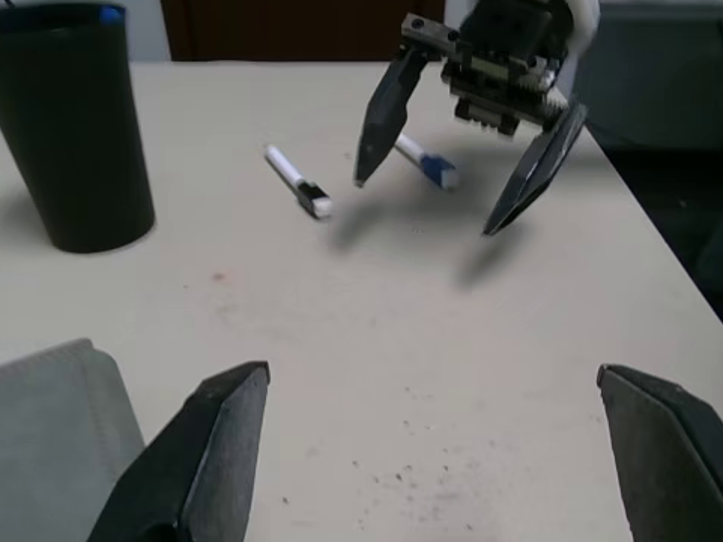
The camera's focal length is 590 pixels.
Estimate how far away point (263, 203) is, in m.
0.373
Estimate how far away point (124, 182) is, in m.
0.313
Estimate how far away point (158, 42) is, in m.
1.851
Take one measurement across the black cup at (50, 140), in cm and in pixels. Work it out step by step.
Actual size: about 12.9 cm
Opposite edges: (31, 5), (67, 250)
Size in the image = sqrt((67 - 31)^2 + (250 - 5)^2) = 248 px
